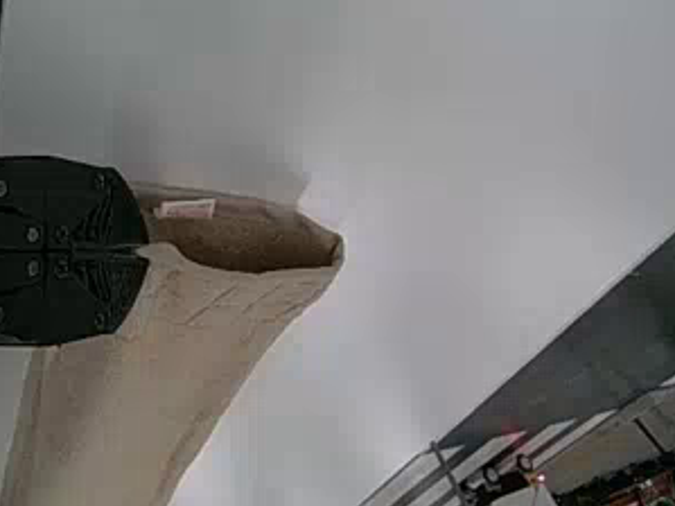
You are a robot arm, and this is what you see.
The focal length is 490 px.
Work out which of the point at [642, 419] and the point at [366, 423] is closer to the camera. the point at [366, 423]
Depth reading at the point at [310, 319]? 37.6 cm
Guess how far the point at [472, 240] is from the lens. 38.8 cm
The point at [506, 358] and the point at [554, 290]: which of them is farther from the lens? the point at [506, 358]
